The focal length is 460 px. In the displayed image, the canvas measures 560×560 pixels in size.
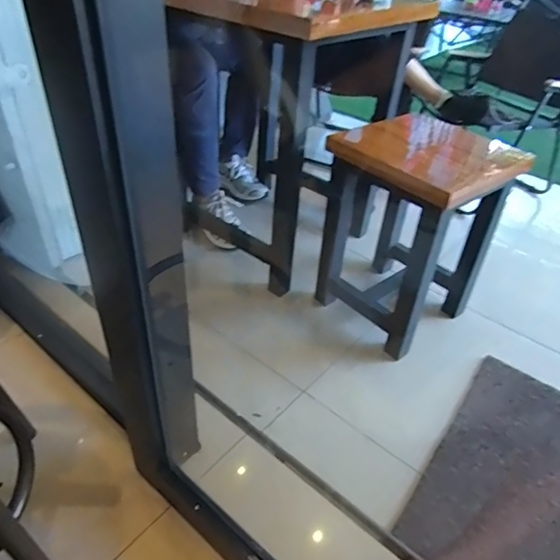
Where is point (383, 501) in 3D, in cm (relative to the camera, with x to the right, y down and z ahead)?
(20.3, 43.6, 91.2)

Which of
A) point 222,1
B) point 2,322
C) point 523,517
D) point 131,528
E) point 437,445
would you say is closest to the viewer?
point 131,528

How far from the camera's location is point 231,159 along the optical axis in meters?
1.774

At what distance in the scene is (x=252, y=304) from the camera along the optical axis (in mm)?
1331

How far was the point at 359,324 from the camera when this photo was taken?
4.222 ft

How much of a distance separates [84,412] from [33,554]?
33.1 cm

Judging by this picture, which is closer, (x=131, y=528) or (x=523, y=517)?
(x=131, y=528)

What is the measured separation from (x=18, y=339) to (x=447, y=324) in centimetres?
113.3

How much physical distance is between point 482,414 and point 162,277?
2.797 ft

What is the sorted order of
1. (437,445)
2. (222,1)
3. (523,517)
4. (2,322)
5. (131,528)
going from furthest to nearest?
(222,1) → (2,322) → (437,445) → (523,517) → (131,528)

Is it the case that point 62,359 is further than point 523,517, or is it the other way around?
point 62,359

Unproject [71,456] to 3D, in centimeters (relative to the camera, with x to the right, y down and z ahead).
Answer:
(-40.6, 34.3, 90.1)

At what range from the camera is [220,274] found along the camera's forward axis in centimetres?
136.7

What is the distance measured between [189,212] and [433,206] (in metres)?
0.782

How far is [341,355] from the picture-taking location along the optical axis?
1205mm

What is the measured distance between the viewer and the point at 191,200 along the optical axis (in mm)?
1508

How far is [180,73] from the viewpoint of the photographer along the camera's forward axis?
4.172 ft

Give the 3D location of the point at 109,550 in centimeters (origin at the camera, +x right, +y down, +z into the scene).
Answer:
(-28.2, 44.7, 76.7)

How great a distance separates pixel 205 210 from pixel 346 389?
0.758 meters

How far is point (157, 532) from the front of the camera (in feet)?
2.621

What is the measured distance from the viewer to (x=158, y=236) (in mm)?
1007

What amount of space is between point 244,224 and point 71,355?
0.720 metres
